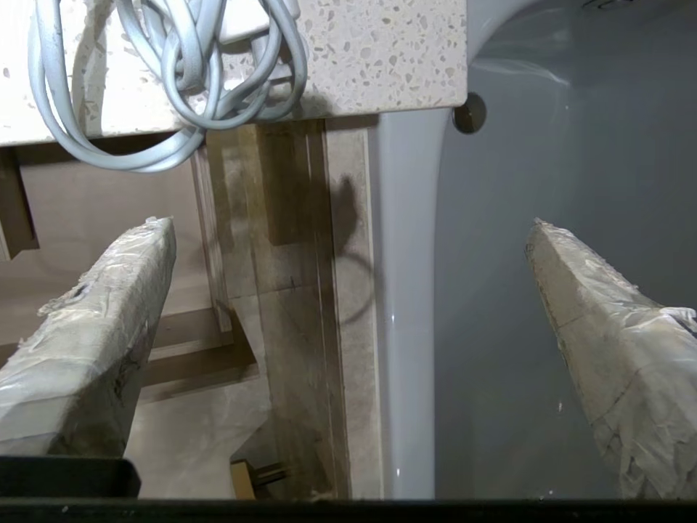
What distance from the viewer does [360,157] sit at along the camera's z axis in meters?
0.504

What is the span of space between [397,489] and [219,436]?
0.651m

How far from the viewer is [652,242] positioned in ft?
2.839

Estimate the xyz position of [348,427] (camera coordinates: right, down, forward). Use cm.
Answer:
(0.0, 20.8, 58.7)

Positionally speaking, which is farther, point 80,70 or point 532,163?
point 532,163

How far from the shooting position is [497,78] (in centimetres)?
87.3

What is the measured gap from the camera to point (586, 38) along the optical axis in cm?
72.9

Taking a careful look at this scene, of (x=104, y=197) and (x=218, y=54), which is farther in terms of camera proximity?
(x=104, y=197)

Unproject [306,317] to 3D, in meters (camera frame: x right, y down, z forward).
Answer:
(-0.063, 0.082, 0.686)

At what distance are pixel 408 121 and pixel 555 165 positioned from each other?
1.922ft

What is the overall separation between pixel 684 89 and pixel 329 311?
0.668 m

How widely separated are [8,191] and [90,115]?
55.8 centimetres

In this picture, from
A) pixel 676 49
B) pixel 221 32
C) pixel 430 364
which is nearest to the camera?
pixel 221 32

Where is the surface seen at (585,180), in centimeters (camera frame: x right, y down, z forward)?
(46.2, -15.9, 94.5)

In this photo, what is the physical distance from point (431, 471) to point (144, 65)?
1.919 feet

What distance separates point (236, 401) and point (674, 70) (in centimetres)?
106.4

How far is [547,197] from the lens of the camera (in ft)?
3.209

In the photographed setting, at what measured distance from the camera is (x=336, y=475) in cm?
66.6

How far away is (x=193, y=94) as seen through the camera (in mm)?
179

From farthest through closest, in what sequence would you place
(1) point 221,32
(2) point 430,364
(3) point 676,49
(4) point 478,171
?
1. (4) point 478,171
2. (3) point 676,49
3. (2) point 430,364
4. (1) point 221,32

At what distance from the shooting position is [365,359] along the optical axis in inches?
22.56

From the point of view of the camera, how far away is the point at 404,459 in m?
0.597

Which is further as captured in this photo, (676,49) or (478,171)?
(478,171)
